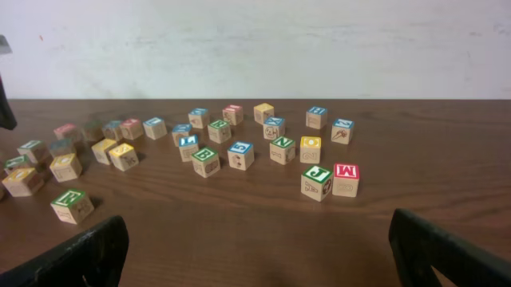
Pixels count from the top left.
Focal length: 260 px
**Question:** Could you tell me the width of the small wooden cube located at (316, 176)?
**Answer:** The width of the small wooden cube located at (316, 176) is 4.2 cm.

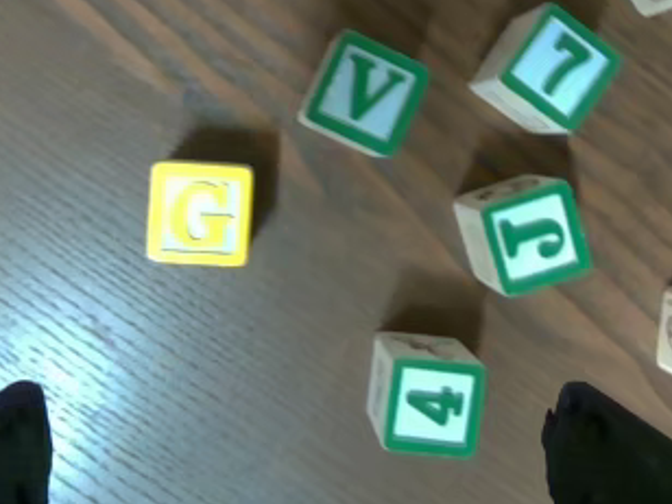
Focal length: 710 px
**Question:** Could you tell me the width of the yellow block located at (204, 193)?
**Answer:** The width of the yellow block located at (204, 193) is 3.0 cm.

